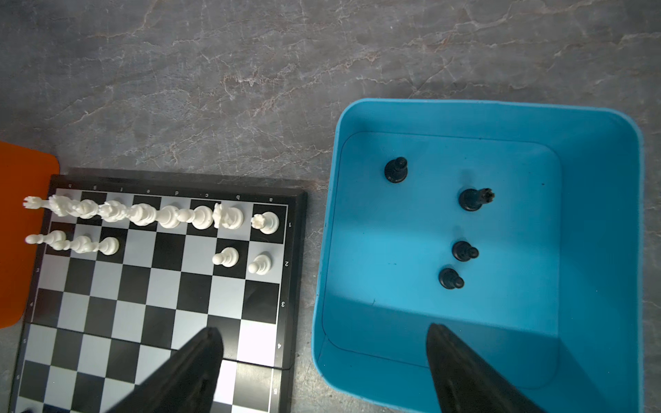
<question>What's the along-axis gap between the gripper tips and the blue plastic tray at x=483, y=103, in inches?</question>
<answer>3.9</answer>
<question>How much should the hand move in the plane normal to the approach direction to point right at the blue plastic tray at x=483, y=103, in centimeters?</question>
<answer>10.6 right, then 7.5 up</answer>
